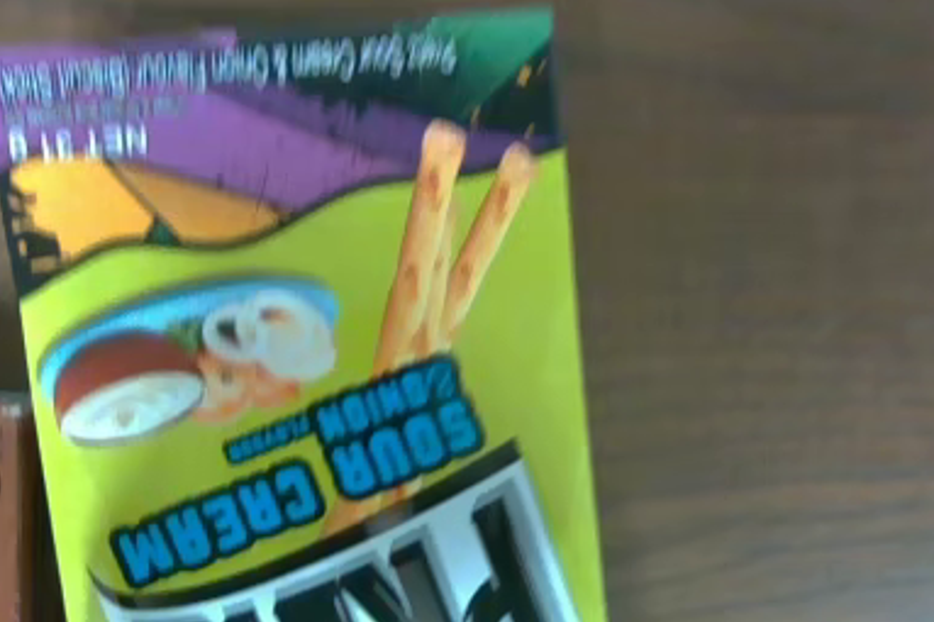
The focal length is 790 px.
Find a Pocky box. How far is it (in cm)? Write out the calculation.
Position in the image: (284, 193)
Edge pixels: (45, 474), (584, 426)
Span in the image = √((584 - 45)² + (474 - 426)²) = 541 px
Real span ≈ 7.6 cm
Distance from the camera = focal length · real span / span in the image = 790 · 7.6 / 541 = 11.1 cm
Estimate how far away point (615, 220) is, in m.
0.141
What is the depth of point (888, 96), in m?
0.145
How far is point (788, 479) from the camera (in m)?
0.148
